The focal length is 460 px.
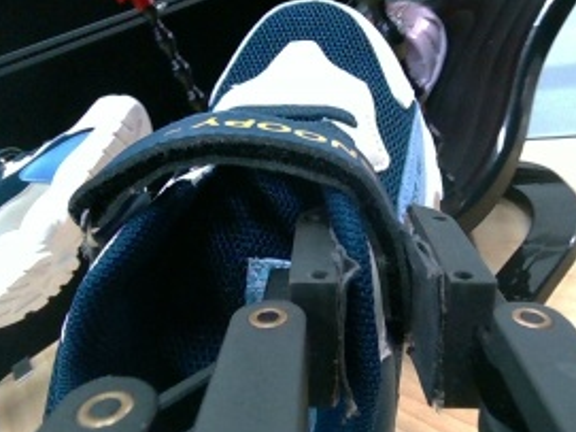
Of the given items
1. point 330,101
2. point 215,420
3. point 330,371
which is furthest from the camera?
point 330,101

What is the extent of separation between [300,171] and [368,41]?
92mm

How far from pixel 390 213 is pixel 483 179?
6.99 inches

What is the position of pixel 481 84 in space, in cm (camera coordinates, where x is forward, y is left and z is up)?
(29.7, -13.0, 8.8)

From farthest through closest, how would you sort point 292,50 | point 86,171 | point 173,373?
point 86,171, point 292,50, point 173,373

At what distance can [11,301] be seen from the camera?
38.3 centimetres

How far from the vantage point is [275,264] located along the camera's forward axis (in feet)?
0.380

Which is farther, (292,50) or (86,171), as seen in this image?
(86,171)

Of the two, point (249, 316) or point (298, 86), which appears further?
point (298, 86)

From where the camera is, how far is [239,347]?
65 millimetres

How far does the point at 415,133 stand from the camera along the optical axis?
0.492 feet

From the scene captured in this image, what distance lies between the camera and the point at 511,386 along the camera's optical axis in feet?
0.205

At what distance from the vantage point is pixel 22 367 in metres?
0.605

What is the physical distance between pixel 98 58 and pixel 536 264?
114.5 centimetres

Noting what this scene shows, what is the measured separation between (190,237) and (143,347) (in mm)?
29

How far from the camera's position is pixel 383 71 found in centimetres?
15.7

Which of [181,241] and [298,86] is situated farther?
[298,86]

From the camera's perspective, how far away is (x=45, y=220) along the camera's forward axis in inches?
14.86

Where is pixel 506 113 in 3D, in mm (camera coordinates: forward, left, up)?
(262, -130, 61)

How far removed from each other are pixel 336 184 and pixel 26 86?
1.204 meters

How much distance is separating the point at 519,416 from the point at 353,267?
0.129ft

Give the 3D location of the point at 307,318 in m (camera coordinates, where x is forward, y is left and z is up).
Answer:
(0.077, -0.003, -0.017)

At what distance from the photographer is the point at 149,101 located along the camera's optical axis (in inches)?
49.17
